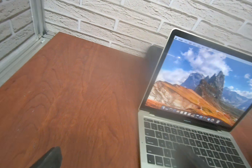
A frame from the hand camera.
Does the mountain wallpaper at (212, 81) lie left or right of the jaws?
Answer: Looks like right.
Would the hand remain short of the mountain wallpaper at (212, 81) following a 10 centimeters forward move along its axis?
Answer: Yes
